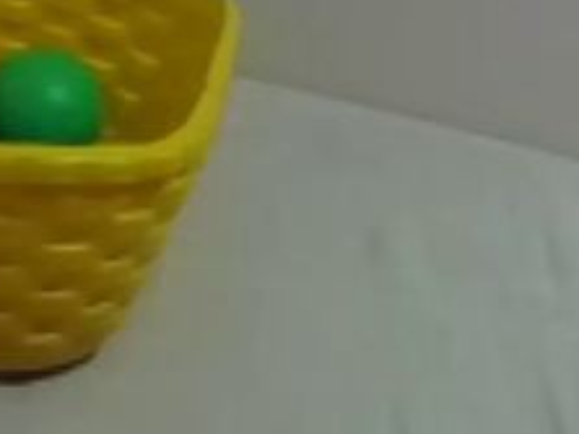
I'd like to know how much farther pixel (299,188) is than pixel (253,284) from where the camera is. No need to be exact. Answer in a sentence.
Answer:
It's 3 inches farther away.
How far into the scene is pixel (151,40), counting from the camera? No need to be exact. Tell me briefly.
Answer:
Somewhere near 19 inches.
Which sits in front relative to the camera, pixel (120,271) or pixel (229,120)? Answer in a sentence.
Answer:
That would be pixel (120,271).
camera to pixel (201,24) distance pls
No need to be exact. Tell me briefly.
Answer:
18 inches from the camera.
